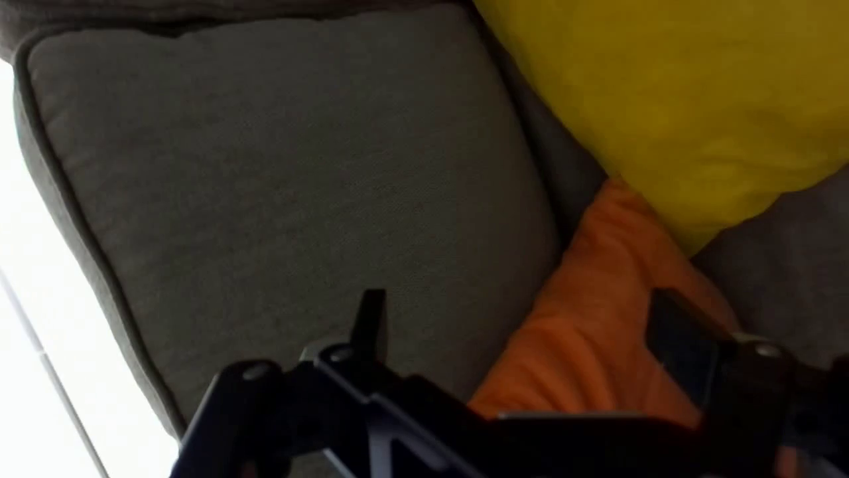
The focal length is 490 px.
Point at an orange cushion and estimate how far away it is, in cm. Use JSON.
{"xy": [578, 332], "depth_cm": 41.0}
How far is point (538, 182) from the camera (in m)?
0.591
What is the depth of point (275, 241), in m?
0.391
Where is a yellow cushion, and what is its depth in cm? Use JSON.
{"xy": [696, 100], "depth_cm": 44.9}
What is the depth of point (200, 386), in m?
0.365
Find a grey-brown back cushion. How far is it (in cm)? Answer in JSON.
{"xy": [298, 166], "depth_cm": 40.7}
